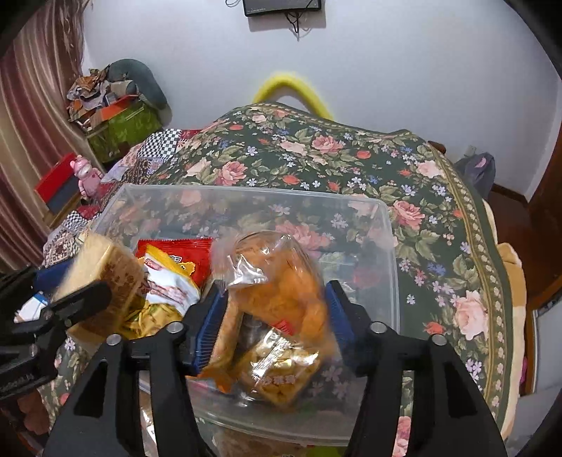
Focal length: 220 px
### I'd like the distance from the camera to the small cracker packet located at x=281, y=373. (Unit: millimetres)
~118 mm

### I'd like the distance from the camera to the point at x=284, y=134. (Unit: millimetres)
~417 mm

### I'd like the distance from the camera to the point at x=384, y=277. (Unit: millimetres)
~118 mm

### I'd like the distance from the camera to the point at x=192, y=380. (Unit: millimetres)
~142 mm

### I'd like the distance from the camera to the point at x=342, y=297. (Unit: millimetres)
~96 mm

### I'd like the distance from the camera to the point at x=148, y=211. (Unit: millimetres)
~210 mm

